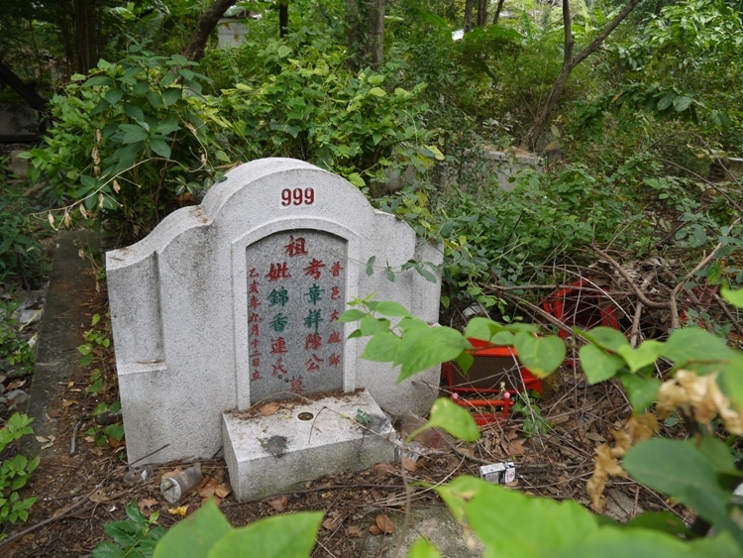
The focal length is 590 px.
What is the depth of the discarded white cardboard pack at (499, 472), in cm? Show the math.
Edges: (479, 475), (515, 471)
Actual size ≈ 19.0 cm
Apparent size = √((515 - 479)² + (475 - 471)²) = 36 px
Distance = focal length × actual size / apparent size = 590 × 19.0 / 36 = 311.4 cm
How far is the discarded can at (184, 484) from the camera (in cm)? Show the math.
Edges: (160, 493), (203, 478)
Actual size ≈ 23.6 cm
Apparent size = √((203 - 160)² + (493 - 478)²) = 46 px
Distance = focal length × actual size / apparent size = 590 × 23.6 / 46 = 302.7 cm
